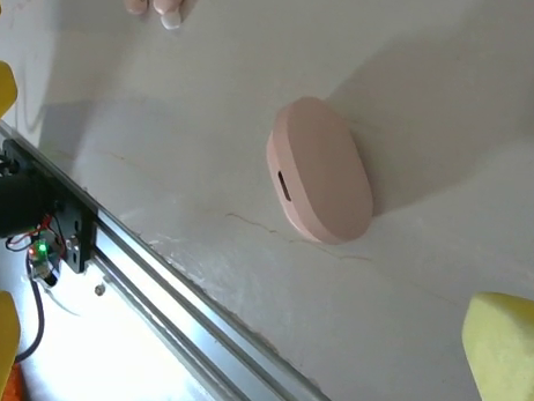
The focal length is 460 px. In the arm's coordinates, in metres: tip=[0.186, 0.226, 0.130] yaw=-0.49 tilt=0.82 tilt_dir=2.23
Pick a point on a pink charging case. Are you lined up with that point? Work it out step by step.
Pink charging case: pixel (318, 172)
Going straight down, the gripper lands at: (455, 202)
Offset right in the image: about -0.036 m
Offset up in the image: about 0.014 m
Image right, in the arm's axes = (cos(yaw), sin(yaw)) = (cos(-0.49), sin(-0.49)) = (0.882, -0.471)
Image up, in the arm's axes = (-sin(yaw), cos(yaw)) = (0.471, 0.882)
Move = offset right * image right + offset up * image up = -0.036 * (0.882, -0.471) + 0.014 * (0.471, 0.882) = (-0.025, 0.029) m
Goal = tip + move = (0.186, 0.226) + (-0.025, 0.029) = (0.161, 0.255) m
Distance to move = sqrt((-0.025)^2 + 0.029^2) = 0.038 m
Lined up (within 0.02 m)? 0.038 >= 0.02, so no
